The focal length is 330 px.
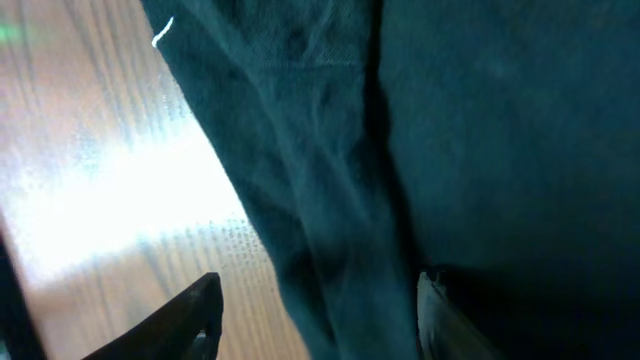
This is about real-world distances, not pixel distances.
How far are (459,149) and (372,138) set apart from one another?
0.024 metres

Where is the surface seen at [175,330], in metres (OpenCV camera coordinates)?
(-0.029, 0.031, 0.065)

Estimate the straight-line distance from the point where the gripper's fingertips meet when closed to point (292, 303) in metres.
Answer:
0.030

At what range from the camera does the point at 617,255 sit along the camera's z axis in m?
0.076

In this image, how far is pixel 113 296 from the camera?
19.8cm

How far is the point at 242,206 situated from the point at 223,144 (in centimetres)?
2.8

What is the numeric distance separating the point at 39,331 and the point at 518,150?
0.365 m

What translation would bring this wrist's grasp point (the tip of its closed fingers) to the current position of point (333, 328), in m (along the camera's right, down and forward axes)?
(0.006, 0.018, 0.020)

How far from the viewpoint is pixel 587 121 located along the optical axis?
0.073 metres

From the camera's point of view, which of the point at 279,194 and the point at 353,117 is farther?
the point at 279,194

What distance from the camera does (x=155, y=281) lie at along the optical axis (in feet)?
0.570

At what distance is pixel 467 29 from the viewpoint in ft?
0.257

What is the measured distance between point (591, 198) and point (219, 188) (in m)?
0.122

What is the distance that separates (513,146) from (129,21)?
157 millimetres

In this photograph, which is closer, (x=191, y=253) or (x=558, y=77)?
(x=558, y=77)

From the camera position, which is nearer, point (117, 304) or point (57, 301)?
point (117, 304)

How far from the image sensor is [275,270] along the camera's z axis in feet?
0.403

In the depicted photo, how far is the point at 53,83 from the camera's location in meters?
0.180

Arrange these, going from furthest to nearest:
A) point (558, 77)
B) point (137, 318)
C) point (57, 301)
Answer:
1. point (57, 301)
2. point (137, 318)
3. point (558, 77)

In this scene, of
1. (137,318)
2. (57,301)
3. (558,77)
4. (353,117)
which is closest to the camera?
(558,77)

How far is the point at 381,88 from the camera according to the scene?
94 mm

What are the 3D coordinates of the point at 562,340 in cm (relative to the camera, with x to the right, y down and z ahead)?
(6.7, 4.4, 8.7)

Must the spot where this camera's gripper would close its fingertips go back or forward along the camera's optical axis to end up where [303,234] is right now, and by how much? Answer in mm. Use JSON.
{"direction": "forward", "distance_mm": 21}

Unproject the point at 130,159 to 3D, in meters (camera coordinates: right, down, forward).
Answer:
(-0.093, -0.010, 0.161)

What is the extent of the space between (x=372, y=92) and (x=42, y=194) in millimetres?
235

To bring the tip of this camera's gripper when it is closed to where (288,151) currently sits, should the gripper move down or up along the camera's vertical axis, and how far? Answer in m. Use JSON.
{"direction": "up", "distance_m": 0.044}

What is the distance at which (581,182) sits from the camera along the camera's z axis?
0.253 ft
